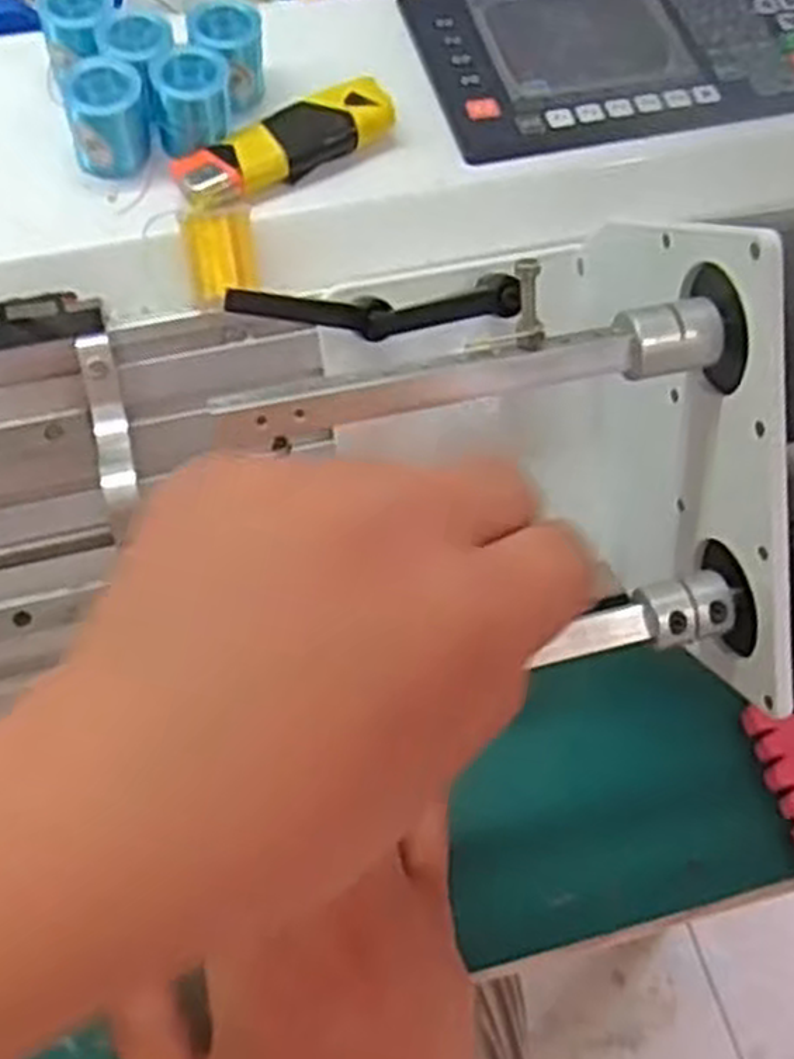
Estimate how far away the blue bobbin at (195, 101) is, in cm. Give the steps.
Opposite edges: (185, 44), (185, 156)
Physical span ~ 3.8 cm
Span in the image = 156 - 44 = 112 px
Focal length ~ 1090 px
Depth = focal length * physical span / span in the image = 1090 * 3.8 / 112 = 37.0 cm
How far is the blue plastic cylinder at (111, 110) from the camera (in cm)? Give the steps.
Opposite edges: (96, 55), (118, 182)
Physical span ~ 4.4 cm
Span in the image = sqrt((118 - 96)**2 + (182 - 55)**2) = 129 px
Depth = focal length * physical span / span in the image = 1090 * 4.4 / 129 = 37.2 cm
